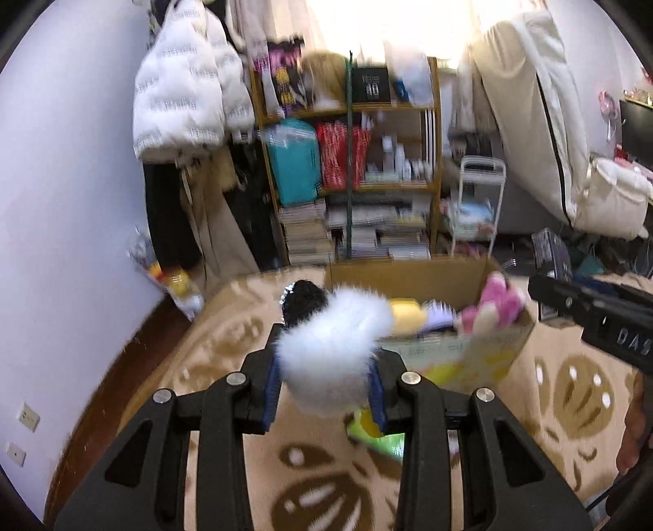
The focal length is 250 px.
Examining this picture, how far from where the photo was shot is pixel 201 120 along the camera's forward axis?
1.828ft

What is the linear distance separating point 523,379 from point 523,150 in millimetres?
825

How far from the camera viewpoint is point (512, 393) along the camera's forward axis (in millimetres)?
236

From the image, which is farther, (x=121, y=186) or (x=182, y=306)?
(x=182, y=306)

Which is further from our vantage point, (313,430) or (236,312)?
(236,312)

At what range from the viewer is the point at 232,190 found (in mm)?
989

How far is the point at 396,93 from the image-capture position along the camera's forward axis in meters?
0.78

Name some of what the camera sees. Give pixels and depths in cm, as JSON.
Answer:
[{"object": "fluffy plush toy", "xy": [326, 347], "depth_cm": 8.4}]

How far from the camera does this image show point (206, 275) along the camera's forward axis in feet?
3.38

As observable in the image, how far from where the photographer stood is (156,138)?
483 mm

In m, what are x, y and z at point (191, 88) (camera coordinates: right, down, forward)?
(-0.372, -0.504, 0.507)

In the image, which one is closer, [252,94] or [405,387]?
[405,387]

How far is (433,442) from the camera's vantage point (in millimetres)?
47

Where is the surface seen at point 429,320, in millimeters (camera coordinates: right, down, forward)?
(142, 73, 309)

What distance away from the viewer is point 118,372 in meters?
0.75

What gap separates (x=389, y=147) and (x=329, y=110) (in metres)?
0.29

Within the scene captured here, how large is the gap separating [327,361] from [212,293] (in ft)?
3.66

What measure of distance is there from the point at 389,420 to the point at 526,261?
1.37 meters
